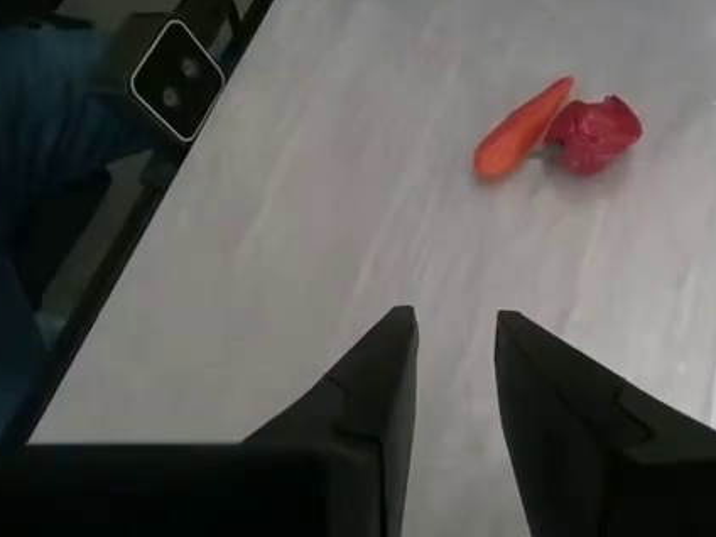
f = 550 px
| the orange-red carrot-like stick near (522, 129) physical width | 0.017 m. |
| the red berry near (593, 130) camera distance | 0.198 m. |
| the orange-red carrot-like stick near (522, 129) → the red berry near (593, 130) length | 0.029 m. |
